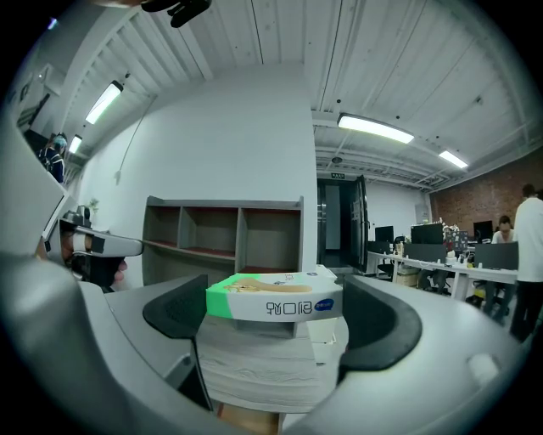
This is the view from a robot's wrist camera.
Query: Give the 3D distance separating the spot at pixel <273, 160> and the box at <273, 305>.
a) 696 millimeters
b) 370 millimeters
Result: a) 696 millimeters
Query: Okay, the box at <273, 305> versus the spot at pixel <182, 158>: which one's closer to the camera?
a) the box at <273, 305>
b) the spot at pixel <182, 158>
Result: a) the box at <273, 305>
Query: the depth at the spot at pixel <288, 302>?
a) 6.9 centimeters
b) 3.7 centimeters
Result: a) 6.9 centimeters
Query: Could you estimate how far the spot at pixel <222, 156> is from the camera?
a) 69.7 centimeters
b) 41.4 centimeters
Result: a) 69.7 centimeters
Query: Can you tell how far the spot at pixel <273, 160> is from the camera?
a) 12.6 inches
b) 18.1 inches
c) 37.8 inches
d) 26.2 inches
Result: d) 26.2 inches
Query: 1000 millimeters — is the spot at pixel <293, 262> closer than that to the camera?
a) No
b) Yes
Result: b) Yes
